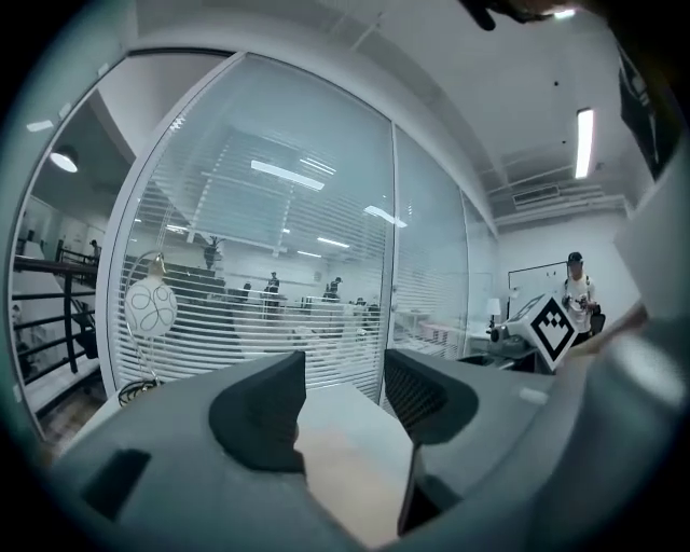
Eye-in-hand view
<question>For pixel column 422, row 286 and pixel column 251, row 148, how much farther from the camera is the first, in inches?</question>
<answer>16.7</answer>
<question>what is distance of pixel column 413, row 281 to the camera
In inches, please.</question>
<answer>34.0</answer>
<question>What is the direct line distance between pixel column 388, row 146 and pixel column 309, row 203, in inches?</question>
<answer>29.5</answer>
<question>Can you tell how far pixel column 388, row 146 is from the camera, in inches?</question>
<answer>34.9</answer>
